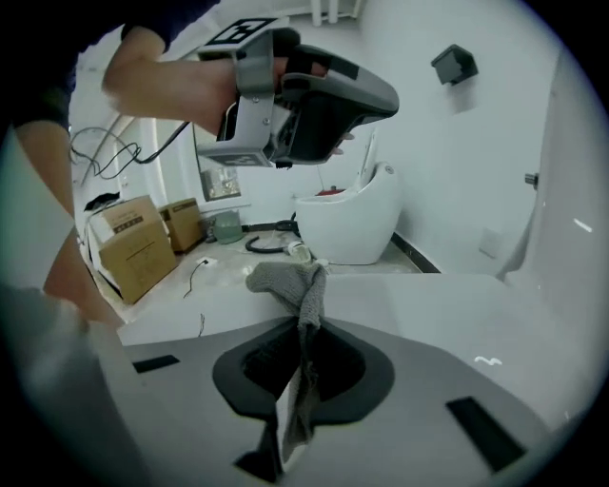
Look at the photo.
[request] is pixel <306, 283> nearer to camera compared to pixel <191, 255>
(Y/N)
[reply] Y.
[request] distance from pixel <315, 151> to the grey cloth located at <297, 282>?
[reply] Roughly 0.128 m in a straight line.
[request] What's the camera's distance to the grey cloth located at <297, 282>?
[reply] Somewhere near 0.107 m.
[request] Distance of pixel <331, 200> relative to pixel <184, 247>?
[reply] I get 1.579 m.
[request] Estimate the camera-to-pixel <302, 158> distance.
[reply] About 0.136 m.
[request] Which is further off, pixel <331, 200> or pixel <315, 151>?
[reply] The more distant is pixel <331, 200>.
